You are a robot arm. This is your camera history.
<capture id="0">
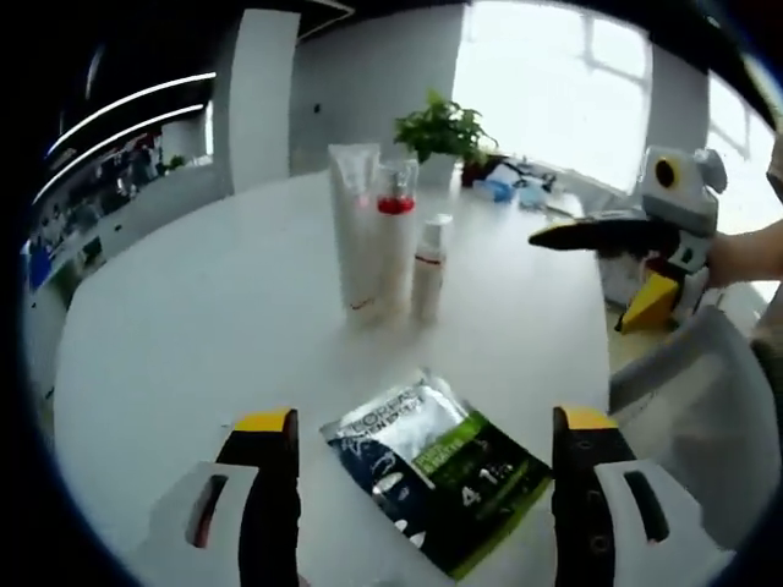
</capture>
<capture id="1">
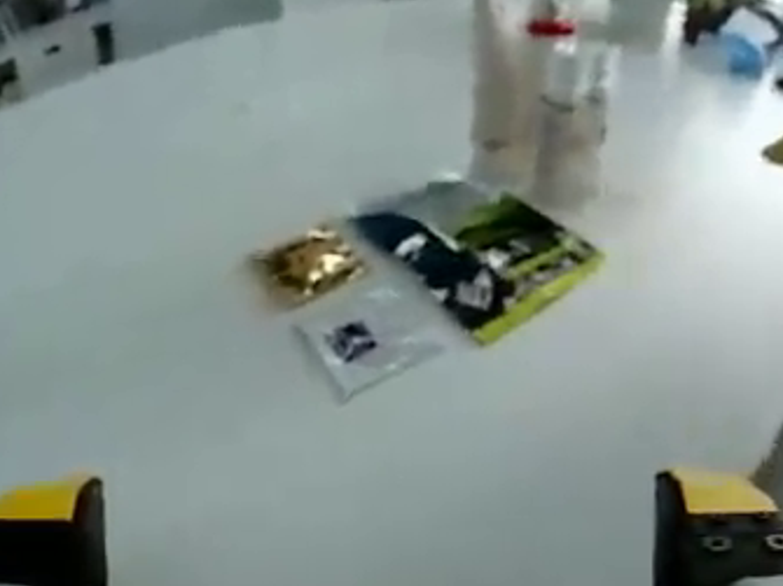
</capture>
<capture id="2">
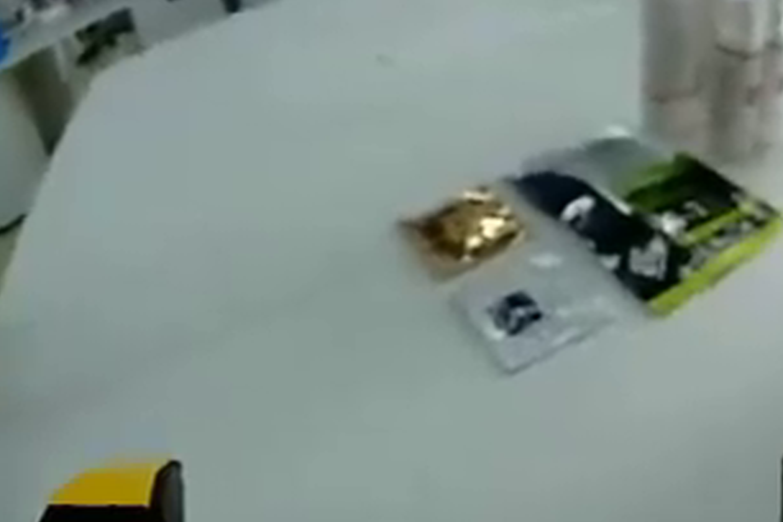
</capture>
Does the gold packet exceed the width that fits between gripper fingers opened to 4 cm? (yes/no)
Yes.
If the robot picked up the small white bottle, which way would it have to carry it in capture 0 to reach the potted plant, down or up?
Up.
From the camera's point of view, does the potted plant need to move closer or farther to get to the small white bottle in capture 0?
Closer.
